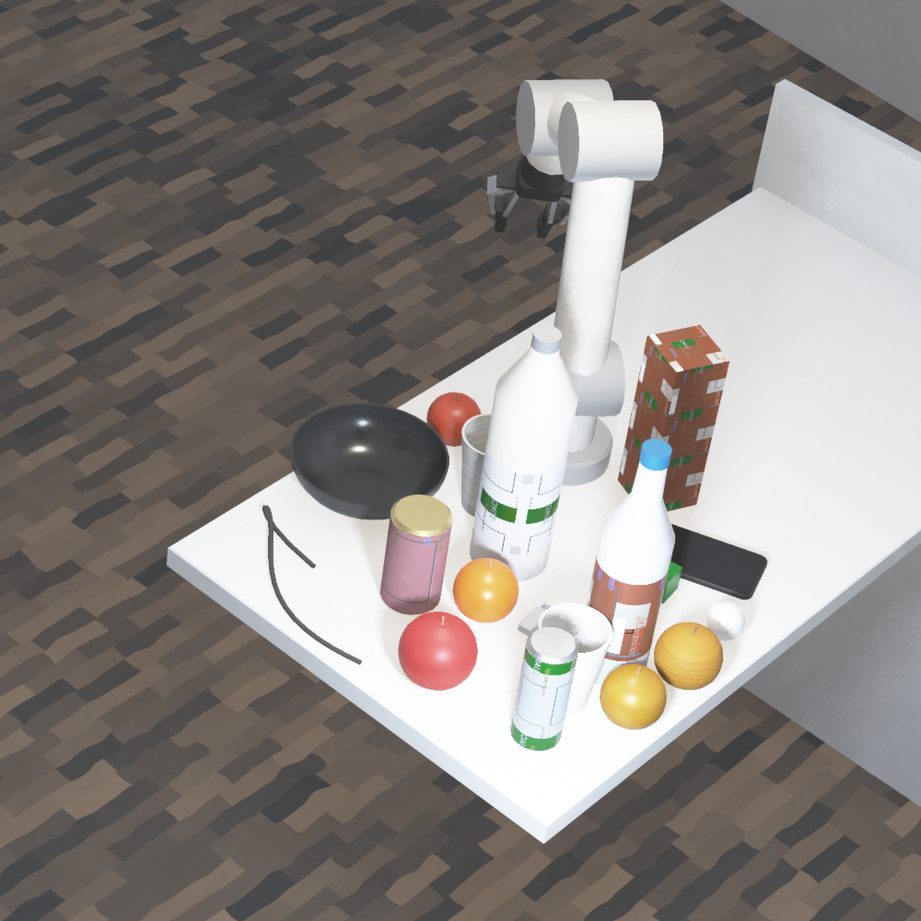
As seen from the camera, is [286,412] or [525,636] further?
[286,412]

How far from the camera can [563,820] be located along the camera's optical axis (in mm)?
2735

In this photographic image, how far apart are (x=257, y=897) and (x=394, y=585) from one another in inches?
36.28

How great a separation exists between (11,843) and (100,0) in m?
2.210

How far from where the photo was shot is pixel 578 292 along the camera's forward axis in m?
2.979

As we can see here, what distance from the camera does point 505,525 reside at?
115.28 inches

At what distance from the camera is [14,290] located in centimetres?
462.2

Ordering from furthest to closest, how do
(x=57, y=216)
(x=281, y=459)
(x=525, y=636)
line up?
(x=57, y=216)
(x=281, y=459)
(x=525, y=636)

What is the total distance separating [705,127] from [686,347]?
7.741ft

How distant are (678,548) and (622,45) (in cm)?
260.7

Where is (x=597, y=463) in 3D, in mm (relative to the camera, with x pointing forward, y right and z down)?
(3103, 157, 4)

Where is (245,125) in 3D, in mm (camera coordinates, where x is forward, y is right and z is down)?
(5090, -404, -629)

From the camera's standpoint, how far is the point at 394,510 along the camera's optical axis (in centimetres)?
286.0

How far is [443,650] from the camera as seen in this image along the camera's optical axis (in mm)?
2785

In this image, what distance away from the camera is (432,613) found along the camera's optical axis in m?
2.818

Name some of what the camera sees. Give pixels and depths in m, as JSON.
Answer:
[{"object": "plug", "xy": [532, 620], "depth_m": 2.920}]

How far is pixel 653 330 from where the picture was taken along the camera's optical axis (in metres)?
3.361

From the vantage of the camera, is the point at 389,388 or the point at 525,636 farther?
the point at 389,388
